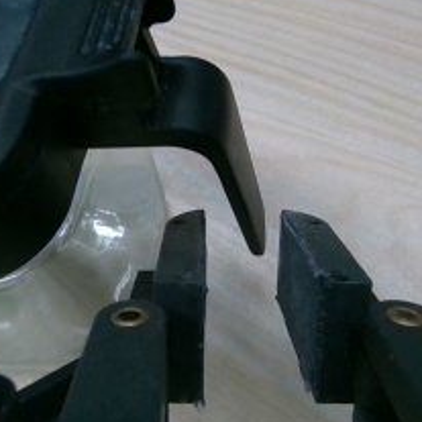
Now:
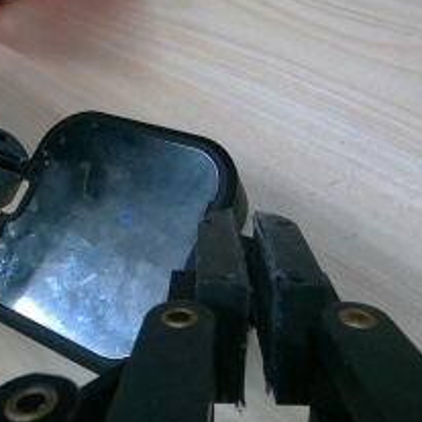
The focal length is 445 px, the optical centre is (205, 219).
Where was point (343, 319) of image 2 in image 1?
on the gripper
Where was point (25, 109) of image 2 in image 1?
out of view
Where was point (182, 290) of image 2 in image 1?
on the gripper
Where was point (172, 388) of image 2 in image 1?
on the gripper
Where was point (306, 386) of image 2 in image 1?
on the gripper
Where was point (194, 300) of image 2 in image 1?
on the gripper
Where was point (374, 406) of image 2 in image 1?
on the gripper
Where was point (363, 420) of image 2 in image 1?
on the gripper
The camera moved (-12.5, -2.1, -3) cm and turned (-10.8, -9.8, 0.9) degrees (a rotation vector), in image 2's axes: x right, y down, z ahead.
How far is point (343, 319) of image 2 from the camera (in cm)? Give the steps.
Same point in image 1: it moves with the camera, so can't triangulate
Depth by eye ≈ 7.1 cm
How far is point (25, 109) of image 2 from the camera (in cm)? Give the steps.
Same point in image 1: out of view, so can't triangulate
Depth by eye ≈ 28.5 cm
